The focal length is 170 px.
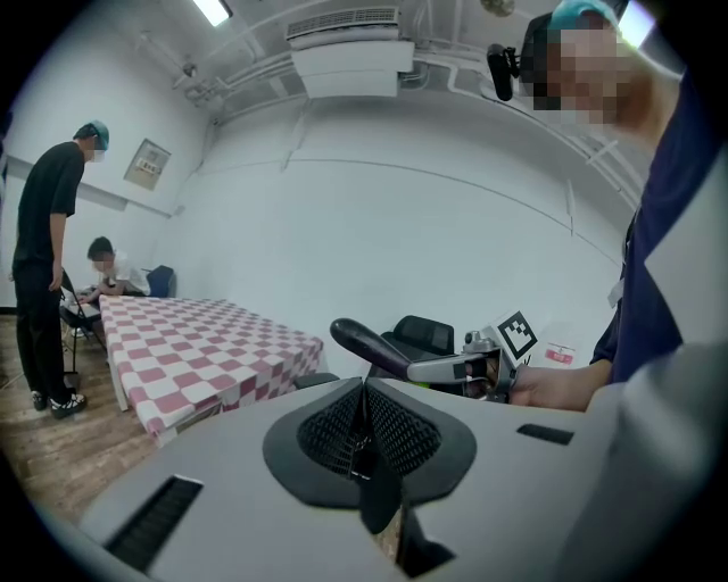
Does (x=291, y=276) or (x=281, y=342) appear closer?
(x=281, y=342)

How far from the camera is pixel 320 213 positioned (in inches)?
47.22

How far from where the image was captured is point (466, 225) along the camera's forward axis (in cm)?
103.6

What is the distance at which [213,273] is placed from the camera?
4.449ft

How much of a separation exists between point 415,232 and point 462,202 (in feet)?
1.411

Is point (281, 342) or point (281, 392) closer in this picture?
point (281, 392)

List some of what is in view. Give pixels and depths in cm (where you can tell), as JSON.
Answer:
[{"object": "table", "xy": [200, 340]}, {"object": "eggplant", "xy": [367, 342], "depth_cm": 23.4}]

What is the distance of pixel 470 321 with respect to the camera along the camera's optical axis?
3.313 ft

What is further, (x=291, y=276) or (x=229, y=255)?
(x=229, y=255)

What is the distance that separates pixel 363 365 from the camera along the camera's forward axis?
3.643ft

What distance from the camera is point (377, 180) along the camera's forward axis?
114.9 centimetres

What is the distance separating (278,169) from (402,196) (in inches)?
46.02

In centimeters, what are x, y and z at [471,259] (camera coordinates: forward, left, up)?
(102.4, -72.2, 20.8)

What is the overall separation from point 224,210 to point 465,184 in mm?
2207

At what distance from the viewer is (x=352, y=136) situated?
3.976 feet

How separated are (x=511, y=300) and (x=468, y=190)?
851mm

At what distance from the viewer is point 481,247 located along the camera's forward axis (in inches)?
39.97

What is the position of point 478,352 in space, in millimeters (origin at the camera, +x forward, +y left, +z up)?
(200, -157, -85)
